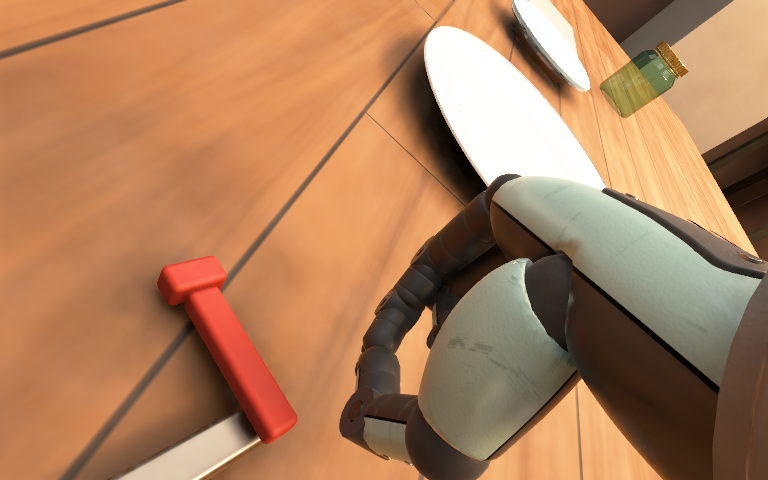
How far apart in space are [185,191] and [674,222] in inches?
5.87

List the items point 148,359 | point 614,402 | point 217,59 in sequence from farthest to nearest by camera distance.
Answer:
point 217,59 > point 148,359 > point 614,402

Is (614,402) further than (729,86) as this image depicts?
No

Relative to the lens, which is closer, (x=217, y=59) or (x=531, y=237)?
(x=531, y=237)

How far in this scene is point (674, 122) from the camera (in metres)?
1.662

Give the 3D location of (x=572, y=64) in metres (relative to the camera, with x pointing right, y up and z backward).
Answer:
(0.274, 0.255, -0.632)

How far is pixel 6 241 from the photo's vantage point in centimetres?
11.6

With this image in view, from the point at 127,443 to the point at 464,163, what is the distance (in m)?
0.264

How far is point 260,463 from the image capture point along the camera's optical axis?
0.424ft

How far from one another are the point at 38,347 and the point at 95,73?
10.3 centimetres

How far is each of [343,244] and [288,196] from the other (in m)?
0.032

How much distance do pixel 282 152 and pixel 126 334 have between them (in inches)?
4.18

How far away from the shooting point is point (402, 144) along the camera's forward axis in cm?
27.5

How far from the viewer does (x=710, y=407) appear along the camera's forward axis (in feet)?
0.160

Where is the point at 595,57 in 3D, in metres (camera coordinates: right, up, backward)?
(0.539, 0.466, -1.110)

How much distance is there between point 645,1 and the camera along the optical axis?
3.104 metres

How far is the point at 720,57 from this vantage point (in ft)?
8.408

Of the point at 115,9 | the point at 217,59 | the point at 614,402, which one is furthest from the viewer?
the point at 217,59

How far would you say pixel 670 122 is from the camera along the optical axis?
1.554m

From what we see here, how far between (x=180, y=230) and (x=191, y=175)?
2.5cm

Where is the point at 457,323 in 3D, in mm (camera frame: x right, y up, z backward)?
(14, -16, -83)

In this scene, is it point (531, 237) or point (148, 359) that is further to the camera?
point (148, 359)

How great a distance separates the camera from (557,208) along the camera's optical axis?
0.087 m
